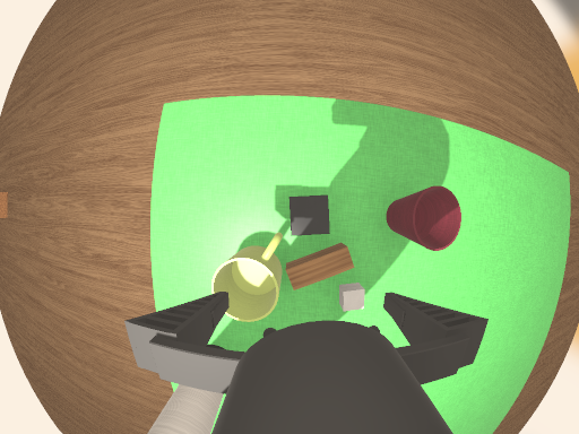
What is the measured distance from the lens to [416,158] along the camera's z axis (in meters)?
0.337

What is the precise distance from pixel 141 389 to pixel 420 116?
82.21 inches

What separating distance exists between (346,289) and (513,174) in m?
0.483

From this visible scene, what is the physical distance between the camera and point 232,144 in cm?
34.0

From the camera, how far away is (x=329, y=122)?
33.7 cm

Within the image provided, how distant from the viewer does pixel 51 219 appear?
1.038 meters

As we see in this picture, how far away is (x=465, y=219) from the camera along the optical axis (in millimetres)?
338

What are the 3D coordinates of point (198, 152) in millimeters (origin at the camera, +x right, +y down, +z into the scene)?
(-149, -107, 341)

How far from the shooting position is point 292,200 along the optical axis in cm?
29.0

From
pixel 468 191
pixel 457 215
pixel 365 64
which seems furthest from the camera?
pixel 365 64

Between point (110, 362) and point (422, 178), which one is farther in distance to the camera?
point (110, 362)

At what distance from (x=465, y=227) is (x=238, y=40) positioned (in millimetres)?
1376

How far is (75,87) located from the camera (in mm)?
1010

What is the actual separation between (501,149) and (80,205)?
1.967m

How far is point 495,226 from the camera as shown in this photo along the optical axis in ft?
1.108

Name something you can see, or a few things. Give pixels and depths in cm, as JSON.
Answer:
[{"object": "cup", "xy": [430, 217], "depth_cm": 29.5}, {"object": "cube", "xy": [309, 215], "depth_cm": 29.1}, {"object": "mug", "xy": [250, 281], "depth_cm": 34.1}, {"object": "block", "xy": [319, 266], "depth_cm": 30.2}]

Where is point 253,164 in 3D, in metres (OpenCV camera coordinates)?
(-0.055, -0.081, 0.340)

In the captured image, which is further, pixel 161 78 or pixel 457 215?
pixel 161 78
